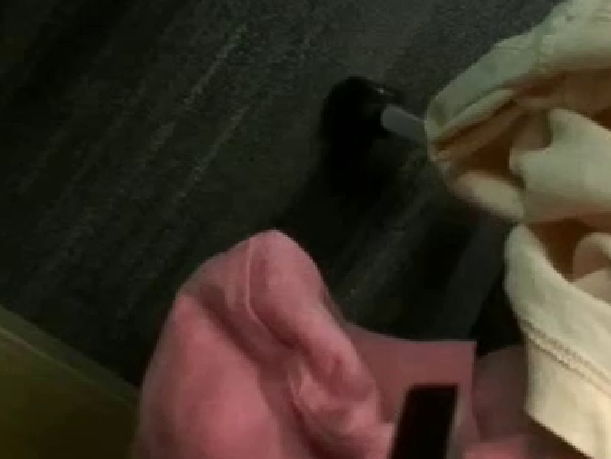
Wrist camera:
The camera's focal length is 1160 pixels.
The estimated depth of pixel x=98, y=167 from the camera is 1.3 m.
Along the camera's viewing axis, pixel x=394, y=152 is 1.3 m out.
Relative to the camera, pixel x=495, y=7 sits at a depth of 1.3 m.
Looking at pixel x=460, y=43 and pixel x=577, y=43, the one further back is pixel x=460, y=43.
